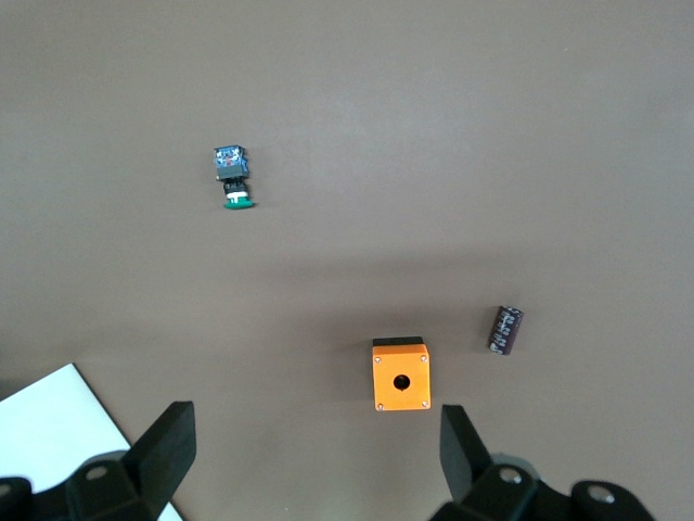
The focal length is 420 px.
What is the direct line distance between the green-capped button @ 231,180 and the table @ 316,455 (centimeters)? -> approx. 42 centimeters
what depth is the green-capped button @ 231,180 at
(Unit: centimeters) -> approx. 55 centimeters
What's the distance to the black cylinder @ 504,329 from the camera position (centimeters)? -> approx. 57 centimeters
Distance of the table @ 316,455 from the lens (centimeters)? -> approx. 64 centimeters
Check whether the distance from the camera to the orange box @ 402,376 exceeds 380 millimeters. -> yes
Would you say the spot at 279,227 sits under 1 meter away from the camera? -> yes
